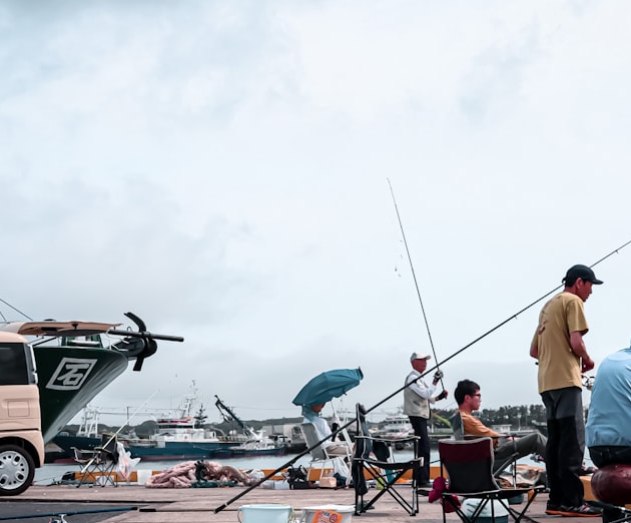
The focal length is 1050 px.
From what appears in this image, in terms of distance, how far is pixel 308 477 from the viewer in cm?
1462

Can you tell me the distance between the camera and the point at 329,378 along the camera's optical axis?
13414 millimetres

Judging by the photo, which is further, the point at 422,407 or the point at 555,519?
the point at 422,407

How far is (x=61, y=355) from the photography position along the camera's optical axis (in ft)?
60.0

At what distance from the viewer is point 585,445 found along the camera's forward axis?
628 centimetres

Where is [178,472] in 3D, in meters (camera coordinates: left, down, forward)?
(2.20, 3.39, 16.75)

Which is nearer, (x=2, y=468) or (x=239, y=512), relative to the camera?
(x=239, y=512)

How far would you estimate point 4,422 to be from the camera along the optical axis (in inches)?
460

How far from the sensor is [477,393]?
9.58 meters

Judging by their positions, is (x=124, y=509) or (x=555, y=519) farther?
(x=124, y=509)

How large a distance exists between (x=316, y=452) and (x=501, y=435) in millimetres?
5521

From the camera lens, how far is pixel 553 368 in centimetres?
722

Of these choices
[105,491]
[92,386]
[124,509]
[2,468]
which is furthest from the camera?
[92,386]

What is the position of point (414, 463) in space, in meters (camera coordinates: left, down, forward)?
(-0.79, 1.62, 8.36)

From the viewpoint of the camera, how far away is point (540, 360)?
740cm

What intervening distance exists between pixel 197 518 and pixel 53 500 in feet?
11.0

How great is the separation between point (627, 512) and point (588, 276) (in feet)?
8.90

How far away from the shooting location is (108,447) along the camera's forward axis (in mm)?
19658

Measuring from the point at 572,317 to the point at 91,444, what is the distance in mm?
46909

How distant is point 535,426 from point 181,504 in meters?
5.41

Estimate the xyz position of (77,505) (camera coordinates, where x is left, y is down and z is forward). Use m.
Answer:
(2.55, 2.62, 11.15)

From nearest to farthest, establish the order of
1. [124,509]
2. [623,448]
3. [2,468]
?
[623,448] < [124,509] < [2,468]

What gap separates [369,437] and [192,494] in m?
5.43
